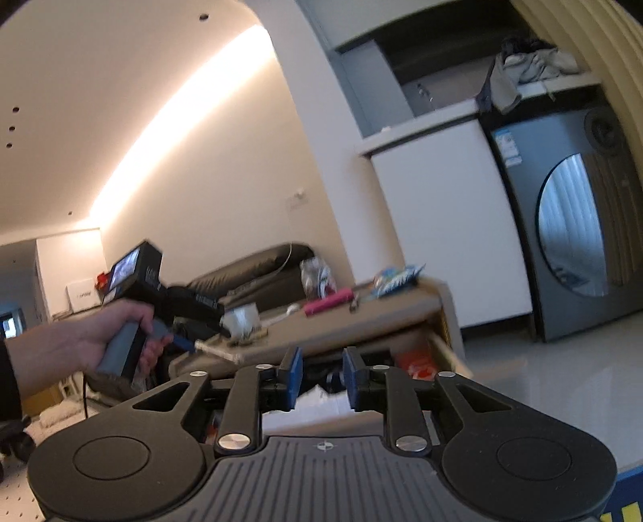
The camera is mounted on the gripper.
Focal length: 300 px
the surface at [211, 299] camera distance (m) = 0.38
estimated depth of the surface at [166, 133] (m) = 2.51
nearest to cam (the surface at [123, 224]|the surface at [511, 287]) = surface at [511, 287]
deeper of the surface at [129, 137] and the surface at [96, 241] = surface at [96, 241]
the surface at [138, 308] distance to camera (m) = 0.30
